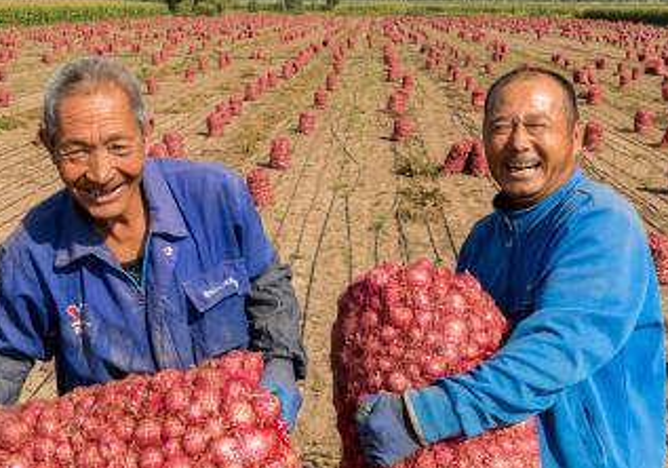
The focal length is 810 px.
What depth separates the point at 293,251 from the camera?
40.9 feet

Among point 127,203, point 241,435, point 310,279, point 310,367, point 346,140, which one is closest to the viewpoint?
point 241,435

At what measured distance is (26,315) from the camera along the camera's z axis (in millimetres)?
3132

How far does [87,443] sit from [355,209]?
1238 centimetres

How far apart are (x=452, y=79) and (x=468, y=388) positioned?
3210cm

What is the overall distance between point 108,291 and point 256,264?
598mm

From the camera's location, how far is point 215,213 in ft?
10.5

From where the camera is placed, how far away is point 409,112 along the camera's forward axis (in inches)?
993

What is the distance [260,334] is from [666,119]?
24677 millimetres

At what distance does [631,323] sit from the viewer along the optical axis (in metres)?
2.60

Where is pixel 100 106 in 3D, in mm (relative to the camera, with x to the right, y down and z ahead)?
(-806, -439, 2785)

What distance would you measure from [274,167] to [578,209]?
50.5 ft

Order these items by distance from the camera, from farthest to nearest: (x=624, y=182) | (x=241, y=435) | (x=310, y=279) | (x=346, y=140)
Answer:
1. (x=346, y=140)
2. (x=624, y=182)
3. (x=310, y=279)
4. (x=241, y=435)

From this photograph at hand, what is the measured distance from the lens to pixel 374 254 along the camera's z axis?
12.3 metres

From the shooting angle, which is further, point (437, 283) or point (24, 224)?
point (24, 224)

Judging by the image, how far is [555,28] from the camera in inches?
2944

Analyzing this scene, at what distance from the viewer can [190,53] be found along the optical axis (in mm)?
43975

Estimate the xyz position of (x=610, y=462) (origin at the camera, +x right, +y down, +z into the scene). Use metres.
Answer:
(0.93, 0.77, 2.74)

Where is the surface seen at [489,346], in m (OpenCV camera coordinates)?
(0.50, 0.36, 2.59)

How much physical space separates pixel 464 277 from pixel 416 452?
59 cm

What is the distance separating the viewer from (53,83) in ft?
9.42

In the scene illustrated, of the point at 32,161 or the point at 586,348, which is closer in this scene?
the point at 586,348
